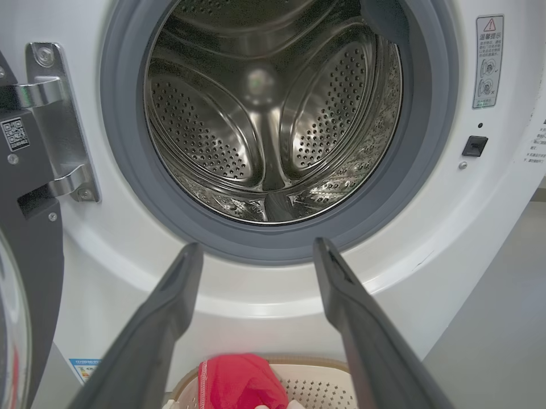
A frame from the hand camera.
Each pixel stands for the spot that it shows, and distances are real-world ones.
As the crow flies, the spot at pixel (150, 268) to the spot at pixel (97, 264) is 5.2 centimeters.
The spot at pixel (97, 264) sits 26.6 centimeters from the camera.
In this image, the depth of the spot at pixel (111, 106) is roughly 20.8 centimeters.
